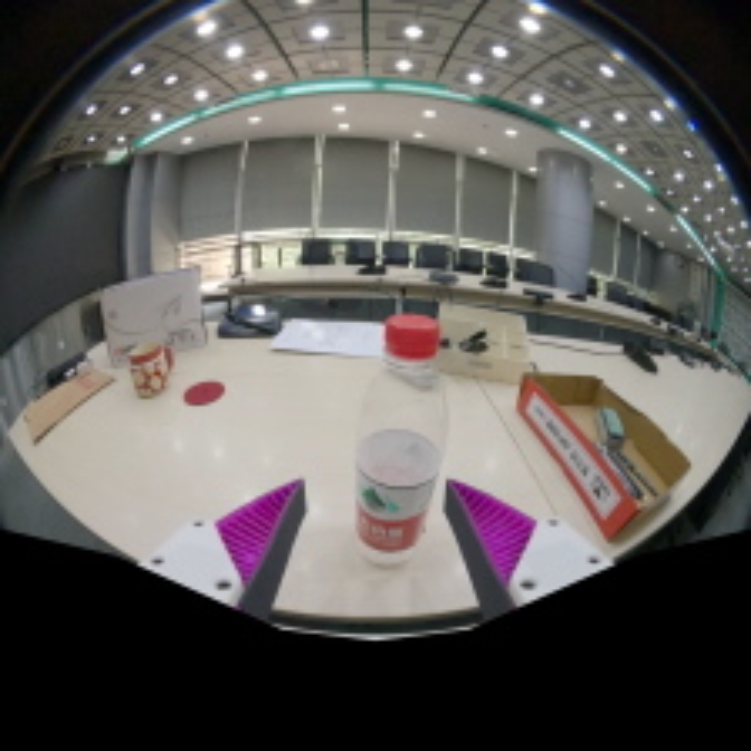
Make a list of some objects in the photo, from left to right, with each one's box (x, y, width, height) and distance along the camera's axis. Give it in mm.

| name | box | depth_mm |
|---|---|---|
| white box | [101, 268, 107, 101] | 601 |
| red patterned mug | [127, 342, 47, 57] | 452 |
| red round coaster | [184, 382, 41, 24] | 497 |
| white paper | [272, 319, 114, 40] | 763 |
| black office chair | [298, 238, 37, 27] | 4385 |
| black office chair | [345, 238, 31, 27] | 4527 |
| clear plastic bottle | [355, 315, 91, 252] | 171 |
| black office chair | [382, 241, 27, 24] | 4773 |
| black office chair | [416, 245, 33, 23] | 4681 |
| beige box | [436, 308, 97, 78] | 581 |
| black office chair | [456, 248, 27, 27] | 5072 |
| black office chair | [486, 251, 24, 27] | 5313 |
| black office chair | [516, 258, 41, 30] | 3104 |
| orange cardboard box | [516, 376, 175, 164] | 383 |
| black office chair | [607, 282, 20, 23] | 3037 |

